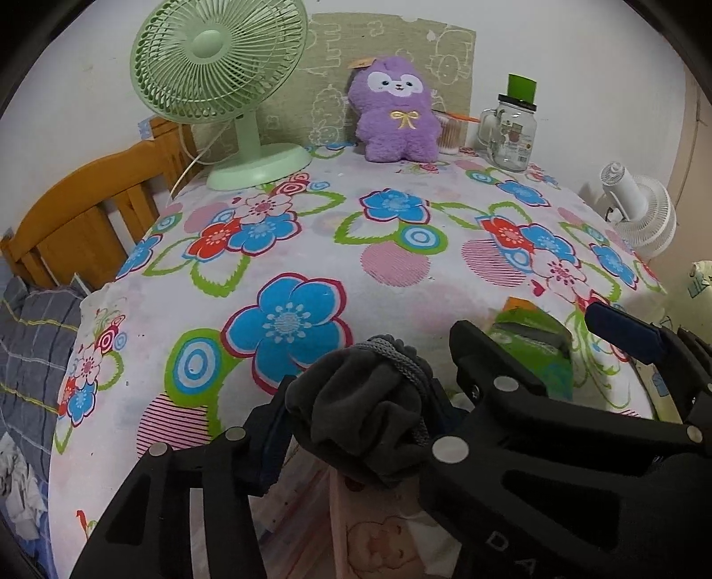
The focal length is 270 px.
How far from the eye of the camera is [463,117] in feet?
1.18

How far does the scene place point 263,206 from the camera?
282 mm

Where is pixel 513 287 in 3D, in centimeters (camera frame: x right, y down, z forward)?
(12.2, -1.9, 19.1)

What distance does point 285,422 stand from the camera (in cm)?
8.5

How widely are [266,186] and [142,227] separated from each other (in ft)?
1.30

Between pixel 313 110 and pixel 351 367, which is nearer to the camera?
pixel 351 367

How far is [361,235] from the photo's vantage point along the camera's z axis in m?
0.23

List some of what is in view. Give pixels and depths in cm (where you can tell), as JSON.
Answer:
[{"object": "glass mug jar", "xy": [511, 128]}, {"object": "green desk fan", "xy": [217, 89]}, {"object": "dark grey rolled sock", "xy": [370, 409], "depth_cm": 8.3}, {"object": "purple plush toy", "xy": [394, 111], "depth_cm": 32.5}, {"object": "cotton swab box", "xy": [449, 131], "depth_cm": 38.9}, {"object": "white fan", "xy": [641, 214]}]

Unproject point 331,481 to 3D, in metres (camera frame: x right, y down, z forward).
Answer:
(-0.011, 0.066, 0.092)

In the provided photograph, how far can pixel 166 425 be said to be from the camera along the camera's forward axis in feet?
0.40

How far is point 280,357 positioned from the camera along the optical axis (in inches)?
6.08

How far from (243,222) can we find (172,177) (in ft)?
1.07

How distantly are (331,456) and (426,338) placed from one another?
0.10 m

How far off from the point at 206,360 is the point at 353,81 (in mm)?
453

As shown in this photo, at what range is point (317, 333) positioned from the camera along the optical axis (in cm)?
16.6

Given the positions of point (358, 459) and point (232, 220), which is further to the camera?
point (232, 220)

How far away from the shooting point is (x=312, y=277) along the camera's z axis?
19.9cm

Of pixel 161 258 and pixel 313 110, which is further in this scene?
pixel 313 110
